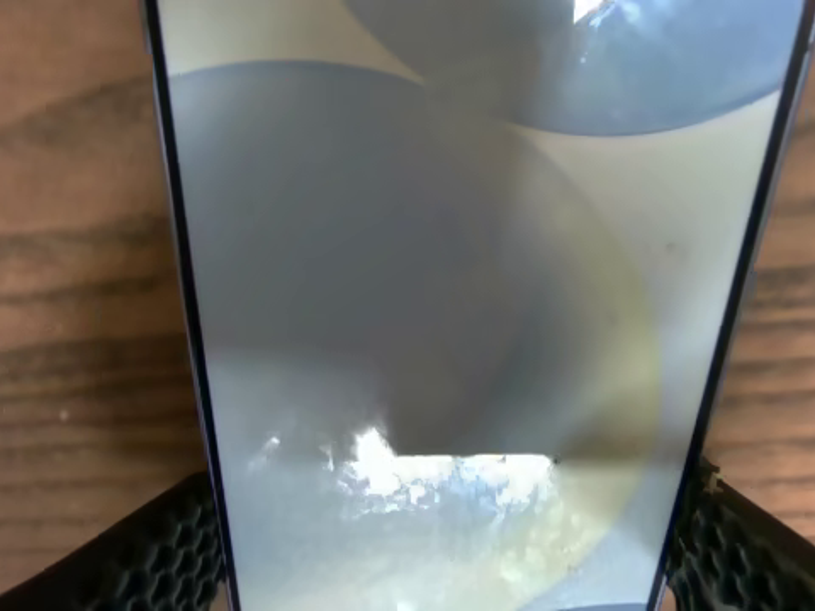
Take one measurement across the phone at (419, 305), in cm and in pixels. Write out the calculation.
Physical span ≈ 7.9 cm
Edge pixels: (185, 305), (741, 305)
Span in pixels = 741 - 185 = 556 px
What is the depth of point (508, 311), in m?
0.08
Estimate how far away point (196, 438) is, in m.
0.10
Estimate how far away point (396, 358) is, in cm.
7.9
